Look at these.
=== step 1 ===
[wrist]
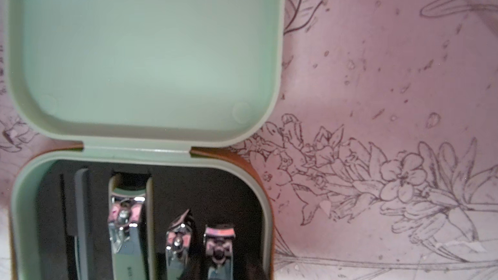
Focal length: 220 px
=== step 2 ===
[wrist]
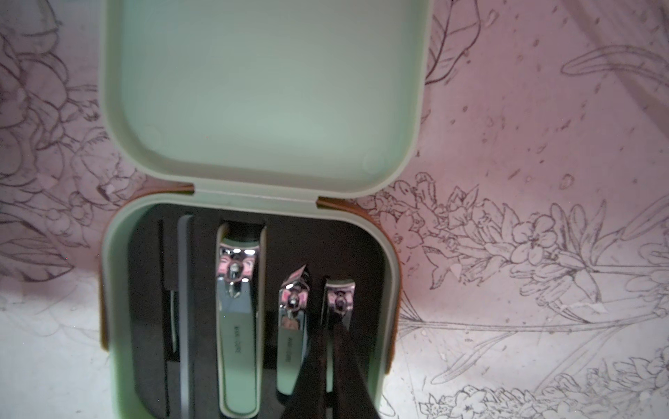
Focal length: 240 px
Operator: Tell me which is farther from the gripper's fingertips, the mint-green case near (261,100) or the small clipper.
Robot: The mint-green case.
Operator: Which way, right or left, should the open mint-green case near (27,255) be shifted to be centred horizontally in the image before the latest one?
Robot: Right.
